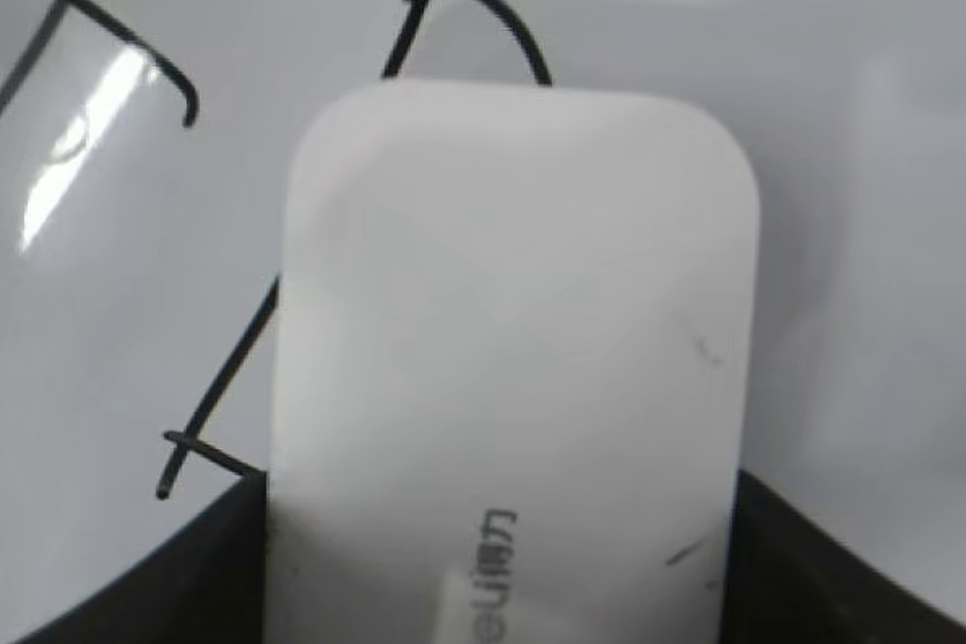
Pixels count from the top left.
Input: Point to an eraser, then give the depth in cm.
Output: (512,404), 10.2cm
